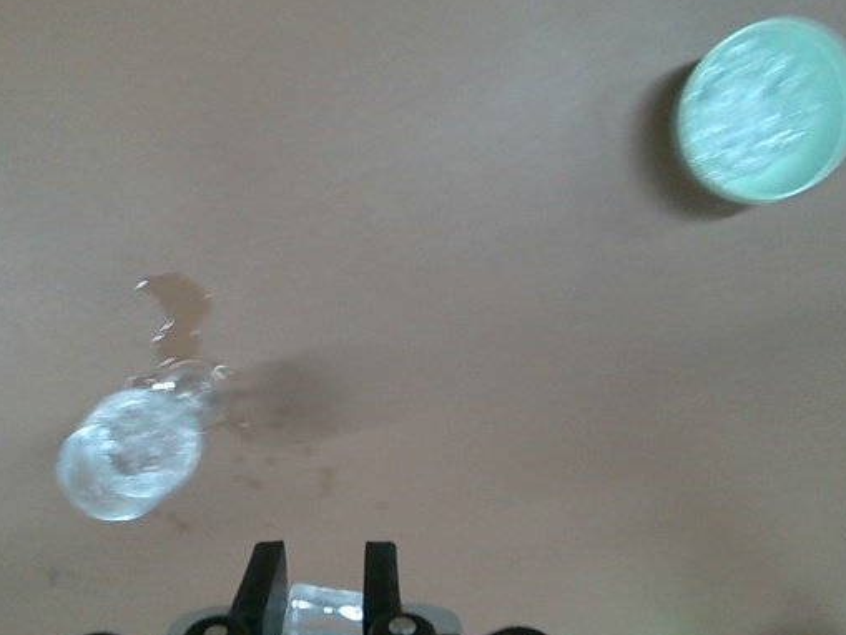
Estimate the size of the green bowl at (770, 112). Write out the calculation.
Physical size ≈ 14.7 cm
Edge pixels: (701, 182), (842, 41)
Size in pixels = sqrt((842 - 701)^2 + (182 - 41)^2) = 199 px
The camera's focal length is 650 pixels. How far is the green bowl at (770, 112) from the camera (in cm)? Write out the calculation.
Distance = focal length * physical size / size in pixels = 650 * 14.7 / 199 = 48.0 cm
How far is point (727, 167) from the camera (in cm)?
52.3
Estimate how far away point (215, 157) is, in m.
0.548
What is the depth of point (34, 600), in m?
0.609
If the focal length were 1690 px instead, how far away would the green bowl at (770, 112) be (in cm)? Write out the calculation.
Distance = focal length * physical size / size in pixels = 1690 * 14.7 / 199 = 124.8 cm
